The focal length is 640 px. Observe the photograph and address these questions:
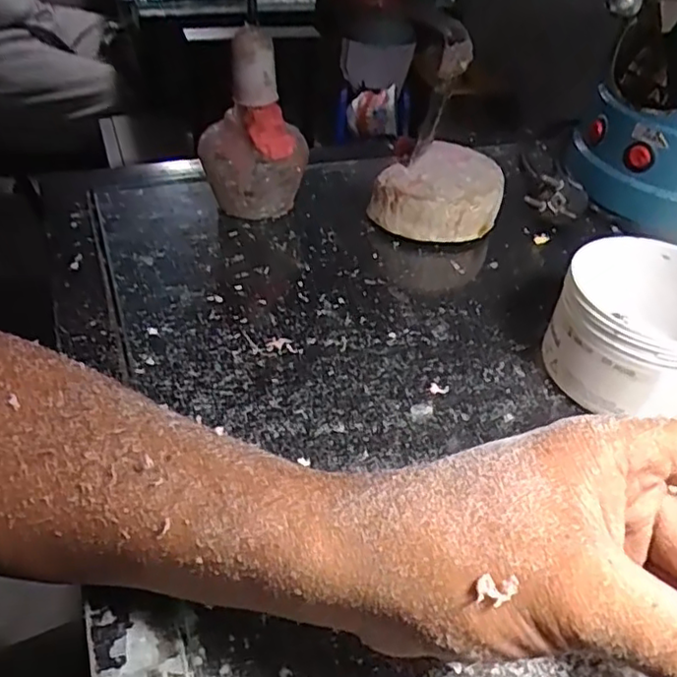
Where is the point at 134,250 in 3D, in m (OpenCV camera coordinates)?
(-0.134, -0.058, 0.420)

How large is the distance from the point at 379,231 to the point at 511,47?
61.1cm

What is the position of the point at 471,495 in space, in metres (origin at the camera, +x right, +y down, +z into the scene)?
(0.037, 0.044, 0.180)

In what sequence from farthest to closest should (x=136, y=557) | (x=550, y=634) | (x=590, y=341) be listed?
(x=590, y=341)
(x=136, y=557)
(x=550, y=634)

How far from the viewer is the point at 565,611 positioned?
6.15 inches

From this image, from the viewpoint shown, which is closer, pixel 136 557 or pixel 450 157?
pixel 136 557

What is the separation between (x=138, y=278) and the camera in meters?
0.400

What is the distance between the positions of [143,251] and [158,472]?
243 millimetres

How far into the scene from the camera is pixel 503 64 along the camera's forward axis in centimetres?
92.1

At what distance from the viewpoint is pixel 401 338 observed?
1.230 ft

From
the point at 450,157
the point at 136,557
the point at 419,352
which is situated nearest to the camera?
the point at 136,557

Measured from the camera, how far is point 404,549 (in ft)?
0.577

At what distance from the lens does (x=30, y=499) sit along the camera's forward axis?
0.717ft

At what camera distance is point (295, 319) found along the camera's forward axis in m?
0.379

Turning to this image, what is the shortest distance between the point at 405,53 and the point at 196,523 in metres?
0.796

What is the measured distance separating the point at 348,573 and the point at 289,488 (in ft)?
0.107

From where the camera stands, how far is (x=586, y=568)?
6.31 inches

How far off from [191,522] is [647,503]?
0.140m

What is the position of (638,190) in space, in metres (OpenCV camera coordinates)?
(0.222, -0.110, 0.474)

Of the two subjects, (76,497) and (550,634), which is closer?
(550,634)

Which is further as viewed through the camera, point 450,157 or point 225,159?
point 450,157

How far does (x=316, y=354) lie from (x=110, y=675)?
0.606 feet

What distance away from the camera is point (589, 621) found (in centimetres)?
15.5
